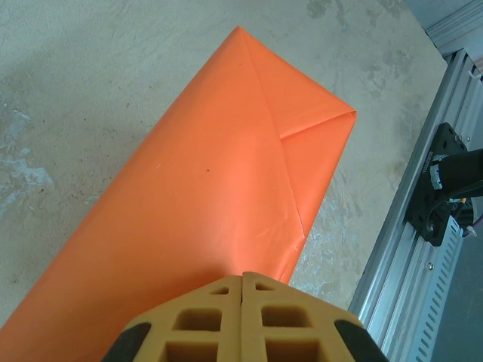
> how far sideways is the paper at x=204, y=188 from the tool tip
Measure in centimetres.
1.2 cm left.
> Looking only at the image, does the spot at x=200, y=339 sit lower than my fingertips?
Yes.
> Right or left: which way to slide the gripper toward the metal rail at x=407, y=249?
Right.
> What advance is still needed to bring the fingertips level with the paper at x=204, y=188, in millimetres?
13 mm.
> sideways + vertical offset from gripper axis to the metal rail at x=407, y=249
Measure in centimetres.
21.4 cm right and 17.3 cm down.
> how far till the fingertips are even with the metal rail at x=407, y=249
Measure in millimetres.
228 mm.
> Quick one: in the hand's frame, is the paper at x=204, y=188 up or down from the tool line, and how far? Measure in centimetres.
2.8 cm up.
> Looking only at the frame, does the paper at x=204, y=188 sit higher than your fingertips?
Yes.
